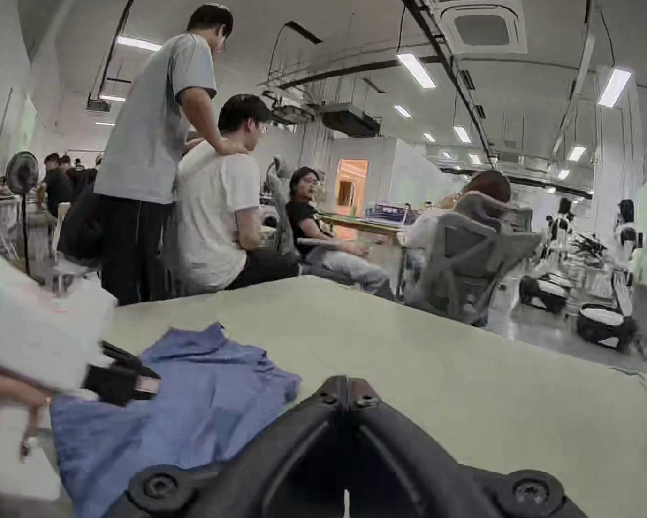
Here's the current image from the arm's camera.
Between the spot at (475, 65) and the spot at (251, 197), the nearer to the camera turns out to be the spot at (251, 197).
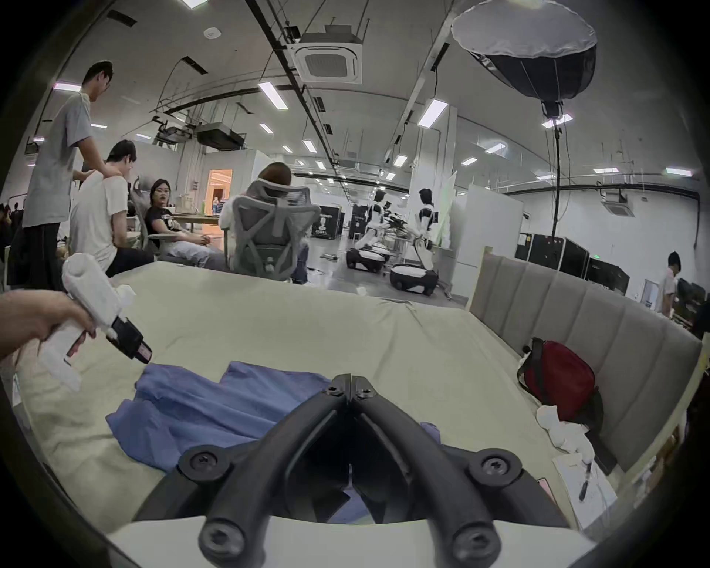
Between the spot at (527, 293) and the spot at (422, 243), the nearer to the camera turns out to be the spot at (527, 293).
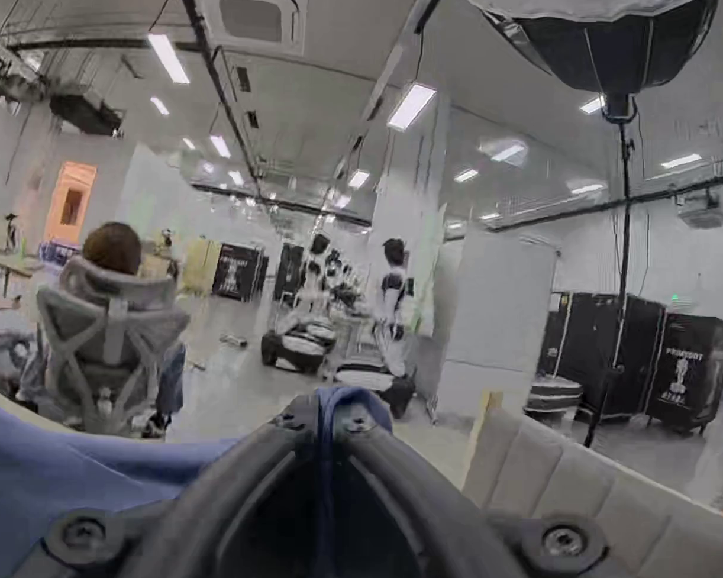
Between the spot at (579, 409) and the spot at (397, 172), the nearer to the camera turns out to be the spot at (579, 409).
